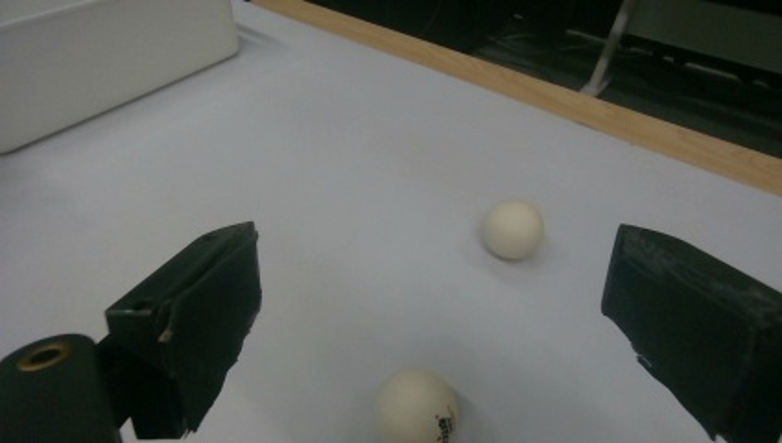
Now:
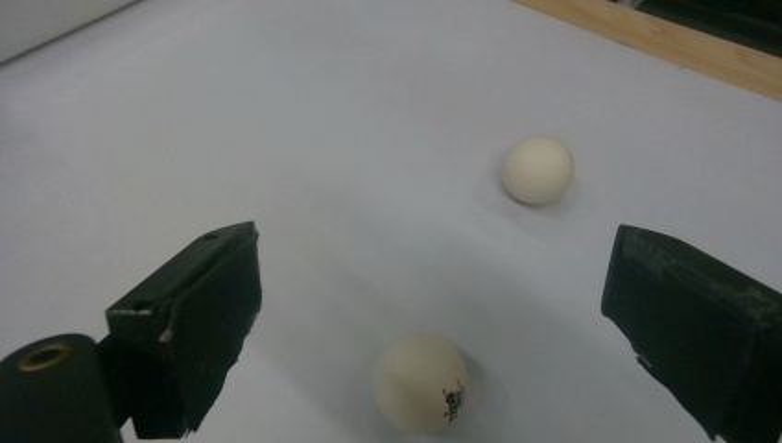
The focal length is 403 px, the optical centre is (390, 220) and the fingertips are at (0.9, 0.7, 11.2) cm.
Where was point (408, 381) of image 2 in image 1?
[400, 408]
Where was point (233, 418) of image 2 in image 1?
out of view
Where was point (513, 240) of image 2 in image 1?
[495, 290]
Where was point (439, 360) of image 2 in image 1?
[431, 389]
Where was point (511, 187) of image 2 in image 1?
[491, 244]
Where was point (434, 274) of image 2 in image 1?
[424, 319]
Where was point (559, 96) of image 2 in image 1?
[530, 168]
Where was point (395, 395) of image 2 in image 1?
[388, 423]
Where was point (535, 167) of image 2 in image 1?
[511, 225]
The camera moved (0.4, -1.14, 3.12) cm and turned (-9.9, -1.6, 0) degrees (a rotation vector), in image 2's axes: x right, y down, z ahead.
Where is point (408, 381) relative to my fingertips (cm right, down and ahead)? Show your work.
In image 1: (400, 408)
Lens distortion: small
With the camera's turn undone = (400, 408) rotated by (9.9, 1.6, 0) degrees = (410, 329)
Parallax in y = 329 - 381 = -52 px
Pixels from centre = 329 - 220 = 109 px
Depth = (focal length * move down - pixels from centre * move ahead) / parallax = (403 * (-1.14) - 109 * 3.12) / (-52) = (-459.42 - 340.08) / (-52) = -799.5 / (-52) = 15.4 cm
Right of the camera = (x - centre x) * depth / focal length = (408 - 390) * 15.4 / 403 = 0.7 cm
Down from the camera = (y - centre y) * depth / focal length = (381 - 220) * 15.4 / 403 = 6.2 cm
From the fingertips = (right, down, depth) - fingertips = (0.7, 6.2, 15.4) - (0.9, 0.7, 11.2) = (-0.2, 5.5, 4.2) cm
Between the fingers? no
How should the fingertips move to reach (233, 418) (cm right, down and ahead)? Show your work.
In image 1: out of view, so can't triangulate
Depth by eye: about 18.1 cm
Right of the camera = (x - centre x) * depth / focal length = (233 - 390) * 18.1 / 403 = -7.1 cm
Down from the camera = (y - centre y) * depth / focal length = (418 - 220) * 18.1 / 403 = 8.9 cm
From the fingertips = (right, down, depth) - fingertips = (-7.1, 8.9, 18.1) - (0.9, 0.7, 11.2) = (-8.0, 8.2, 6.9) cm
Between the fingers? no
